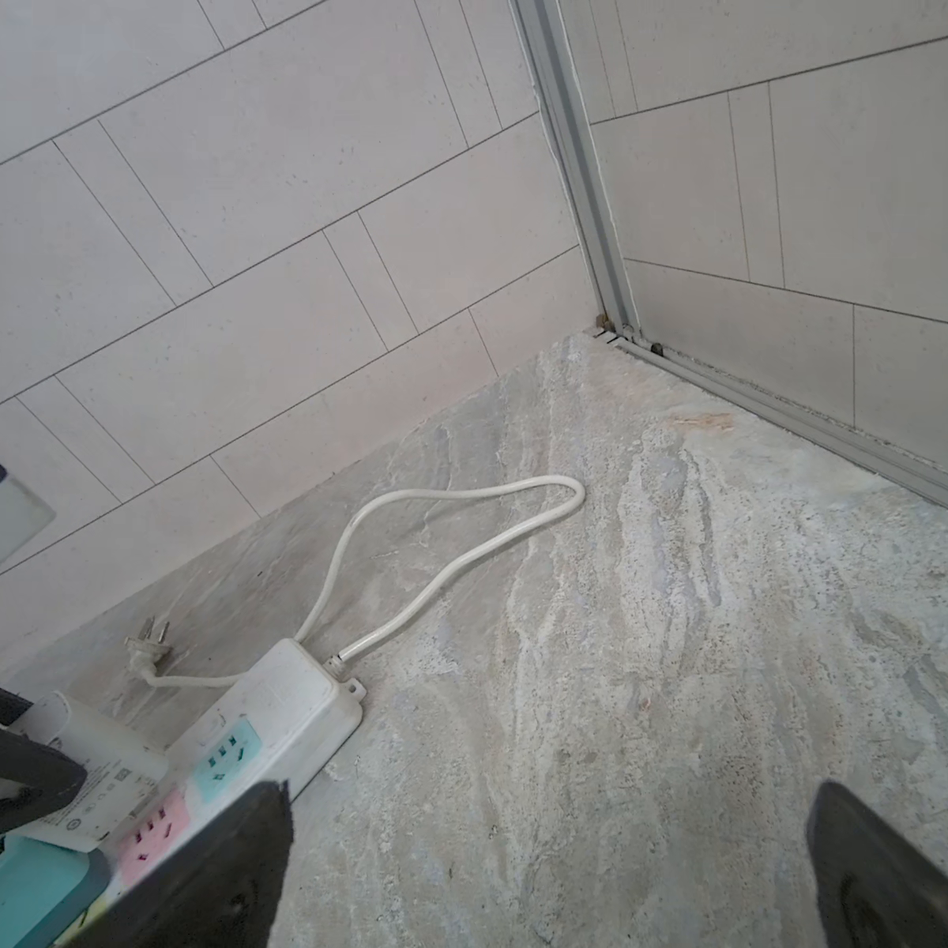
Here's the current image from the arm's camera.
### by how far is the teal plug at pixel x=22, y=883 above or below the gripper axis in the wrist cam image
down 155 millimeters

### Please tell me the depth of the power strip at pixel x=286, y=716 as seen from the camera.
295 millimeters

### The teal plug at pixel x=22, y=883 is on the left or the right of the end effector?
left

### Does aligning the hand with the power strip at pixel x=286, y=716 involve moving right?
no

